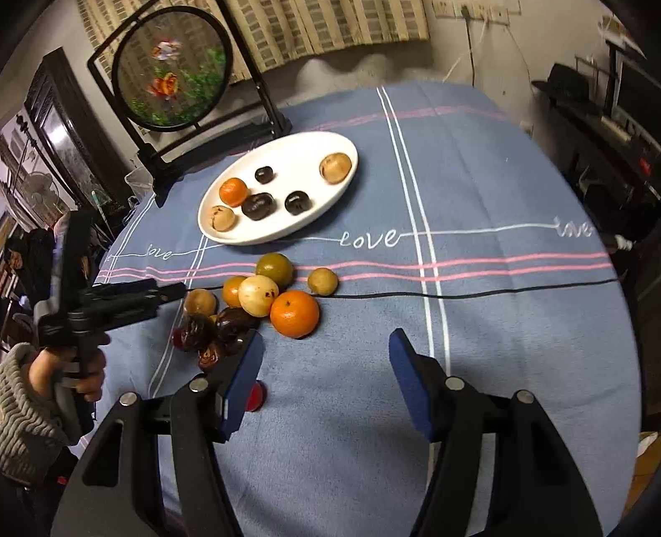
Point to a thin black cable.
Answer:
(476,294)

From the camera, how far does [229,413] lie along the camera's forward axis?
69mm

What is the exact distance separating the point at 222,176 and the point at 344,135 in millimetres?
229

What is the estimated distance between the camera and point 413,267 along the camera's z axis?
0.236 m

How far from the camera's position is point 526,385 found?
140mm

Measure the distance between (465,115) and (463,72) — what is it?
72.1cm

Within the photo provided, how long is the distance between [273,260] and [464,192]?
23.1cm

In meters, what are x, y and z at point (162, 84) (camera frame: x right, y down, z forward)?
(-0.349, -0.385, 0.342)

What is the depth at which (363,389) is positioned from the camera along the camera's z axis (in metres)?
0.188

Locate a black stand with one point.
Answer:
(172,72)

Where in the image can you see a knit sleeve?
(22, 397)

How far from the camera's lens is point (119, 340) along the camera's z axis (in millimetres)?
300

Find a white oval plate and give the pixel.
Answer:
(330, 140)

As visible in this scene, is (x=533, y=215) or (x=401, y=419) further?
(x=533, y=215)

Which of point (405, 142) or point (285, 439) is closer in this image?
point (285, 439)

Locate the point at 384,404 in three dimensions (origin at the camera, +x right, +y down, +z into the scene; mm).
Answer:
(42, 106, 176)

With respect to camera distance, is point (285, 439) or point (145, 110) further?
point (145, 110)

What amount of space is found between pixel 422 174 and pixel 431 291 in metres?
0.167

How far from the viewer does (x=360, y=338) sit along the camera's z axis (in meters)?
0.216

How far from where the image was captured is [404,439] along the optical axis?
15.5 centimetres

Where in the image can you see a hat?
[564,86]

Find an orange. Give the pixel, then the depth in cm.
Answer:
[295, 314], 21.6 cm

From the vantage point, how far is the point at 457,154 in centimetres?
29.9
